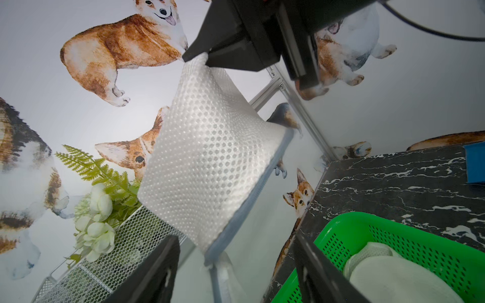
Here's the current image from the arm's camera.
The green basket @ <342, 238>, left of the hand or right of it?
I'd say right.
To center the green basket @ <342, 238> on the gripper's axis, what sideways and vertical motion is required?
The gripper should go 25.5 cm right and 27.8 cm down.
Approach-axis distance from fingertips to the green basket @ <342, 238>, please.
That'd be 21.0 cm.
